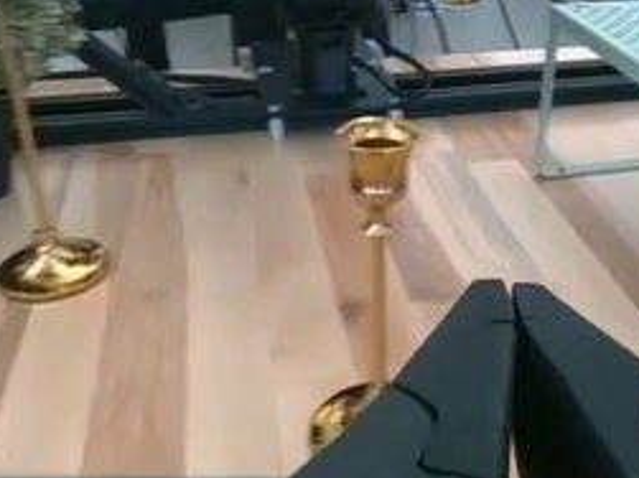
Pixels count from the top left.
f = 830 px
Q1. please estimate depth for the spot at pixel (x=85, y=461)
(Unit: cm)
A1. 40.3 centimeters.

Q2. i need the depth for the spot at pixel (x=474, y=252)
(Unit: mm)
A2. 544 millimeters.

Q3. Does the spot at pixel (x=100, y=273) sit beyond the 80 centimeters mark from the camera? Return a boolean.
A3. False

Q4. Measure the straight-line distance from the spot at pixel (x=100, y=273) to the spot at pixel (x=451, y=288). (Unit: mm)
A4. 218 millimeters.

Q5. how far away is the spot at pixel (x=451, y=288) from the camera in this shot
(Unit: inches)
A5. 20.1 inches.

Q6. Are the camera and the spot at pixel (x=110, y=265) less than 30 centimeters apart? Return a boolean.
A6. False

